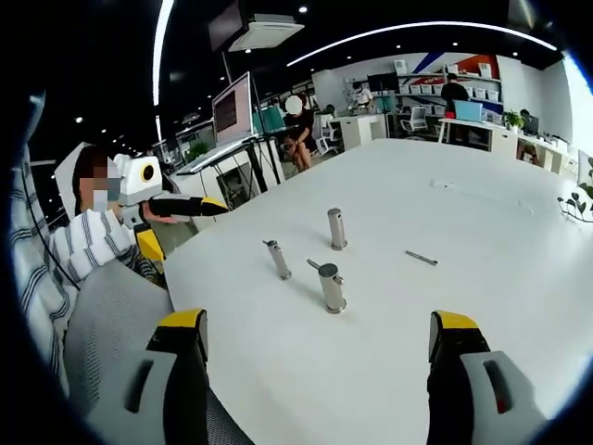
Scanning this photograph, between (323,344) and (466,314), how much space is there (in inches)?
6.58

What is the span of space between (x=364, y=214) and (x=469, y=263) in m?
0.219

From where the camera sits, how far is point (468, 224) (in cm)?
27.0

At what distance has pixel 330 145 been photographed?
3.517 metres

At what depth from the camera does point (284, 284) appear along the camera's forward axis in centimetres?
26.9

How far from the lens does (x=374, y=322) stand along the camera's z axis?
0.189 m

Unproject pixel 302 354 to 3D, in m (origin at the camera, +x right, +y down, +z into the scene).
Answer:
(-0.007, 0.134, 0.175)

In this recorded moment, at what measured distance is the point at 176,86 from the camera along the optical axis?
278.5cm

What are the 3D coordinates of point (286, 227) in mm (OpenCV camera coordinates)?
(-46, 1, 397)

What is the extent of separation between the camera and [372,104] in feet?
11.970

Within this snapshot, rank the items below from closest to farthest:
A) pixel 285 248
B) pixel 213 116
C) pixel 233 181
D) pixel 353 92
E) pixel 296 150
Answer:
1. pixel 285 248
2. pixel 213 116
3. pixel 296 150
4. pixel 233 181
5. pixel 353 92

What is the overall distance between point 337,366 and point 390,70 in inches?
235.11

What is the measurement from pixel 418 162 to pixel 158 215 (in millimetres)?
718

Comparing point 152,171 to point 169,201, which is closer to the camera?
point 152,171

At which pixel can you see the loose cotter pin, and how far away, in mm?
[422, 259], 243 mm

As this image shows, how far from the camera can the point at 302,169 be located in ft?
7.478

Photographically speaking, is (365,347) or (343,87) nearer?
(365,347)

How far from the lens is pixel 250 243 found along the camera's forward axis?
37.6 centimetres
